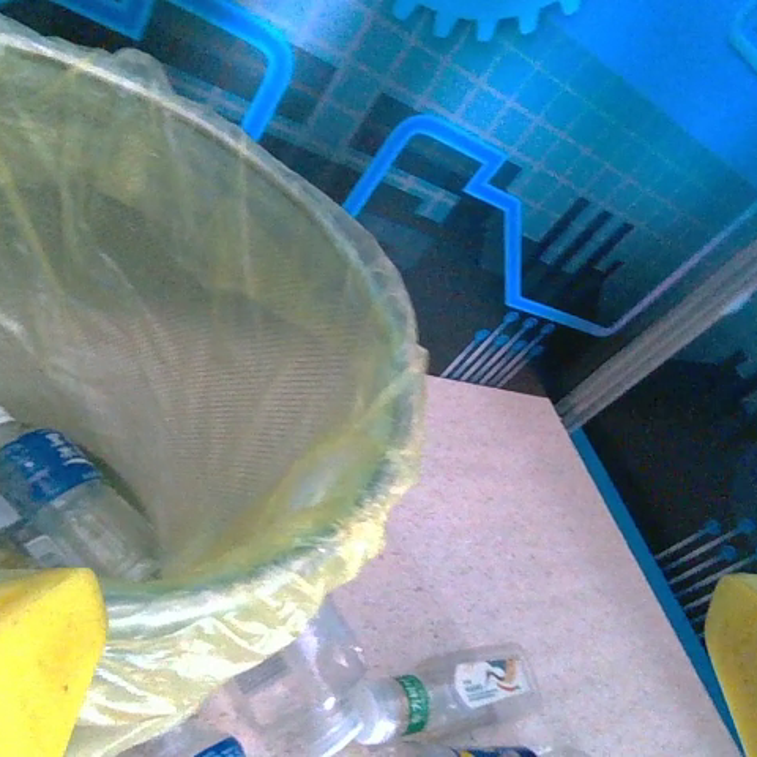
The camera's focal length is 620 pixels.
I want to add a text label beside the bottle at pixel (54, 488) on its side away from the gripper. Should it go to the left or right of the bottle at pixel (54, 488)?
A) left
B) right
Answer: A
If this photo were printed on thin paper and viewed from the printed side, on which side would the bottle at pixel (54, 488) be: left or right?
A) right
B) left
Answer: B
